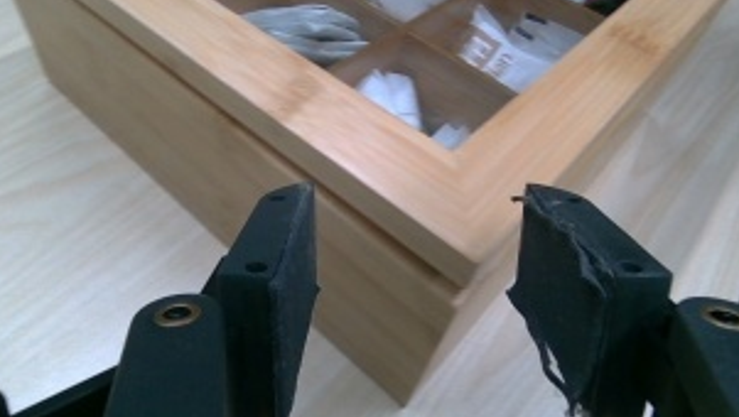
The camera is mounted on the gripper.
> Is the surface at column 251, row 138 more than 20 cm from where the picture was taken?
no
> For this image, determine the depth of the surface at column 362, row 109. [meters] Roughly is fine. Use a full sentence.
The surface at column 362, row 109 is at a depth of 0.14 m.
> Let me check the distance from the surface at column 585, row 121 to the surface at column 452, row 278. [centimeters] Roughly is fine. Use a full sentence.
In the real scene, the surface at column 585, row 121 and the surface at column 452, row 278 are separated by 6 cm, point to point.
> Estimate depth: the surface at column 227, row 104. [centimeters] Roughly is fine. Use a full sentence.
The camera sees the surface at column 227, row 104 at a depth of 15 cm.
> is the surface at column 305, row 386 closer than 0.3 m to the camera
yes
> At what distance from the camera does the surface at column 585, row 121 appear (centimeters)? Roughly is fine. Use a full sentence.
The camera is separated from the surface at column 585, row 121 by 15 cm.
